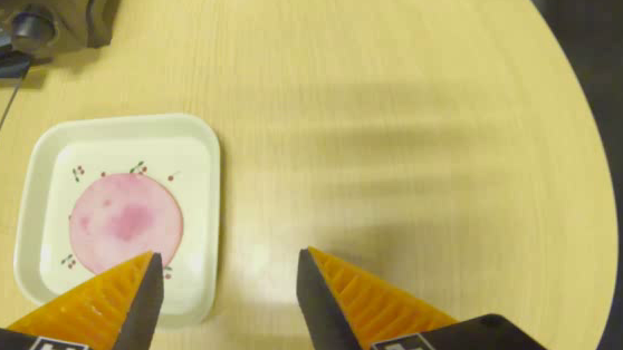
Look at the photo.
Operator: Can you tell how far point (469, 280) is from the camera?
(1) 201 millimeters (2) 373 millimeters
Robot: (1)
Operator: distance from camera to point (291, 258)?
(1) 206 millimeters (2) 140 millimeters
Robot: (1)
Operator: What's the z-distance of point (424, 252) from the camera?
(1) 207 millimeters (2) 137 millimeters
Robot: (1)
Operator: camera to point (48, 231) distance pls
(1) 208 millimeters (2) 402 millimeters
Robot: (1)
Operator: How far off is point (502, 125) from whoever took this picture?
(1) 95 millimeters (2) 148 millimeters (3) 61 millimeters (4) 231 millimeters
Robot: (4)
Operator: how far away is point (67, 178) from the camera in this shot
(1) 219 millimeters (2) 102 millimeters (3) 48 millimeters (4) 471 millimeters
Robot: (1)
